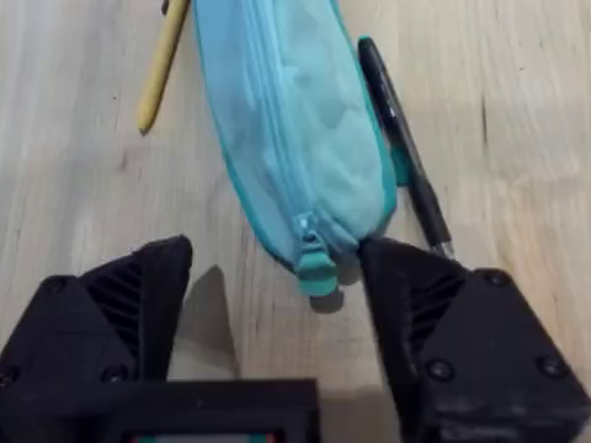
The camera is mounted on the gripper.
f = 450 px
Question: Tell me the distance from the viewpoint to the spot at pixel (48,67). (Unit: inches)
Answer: About 11.5 in from the camera.

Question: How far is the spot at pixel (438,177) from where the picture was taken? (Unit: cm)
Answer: Roughly 25.0 cm from the viewpoint.

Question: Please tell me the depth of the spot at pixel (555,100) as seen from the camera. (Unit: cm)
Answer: About 25.3 cm from the camera.

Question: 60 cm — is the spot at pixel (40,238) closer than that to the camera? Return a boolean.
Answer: True

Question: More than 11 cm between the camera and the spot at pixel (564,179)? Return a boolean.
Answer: True

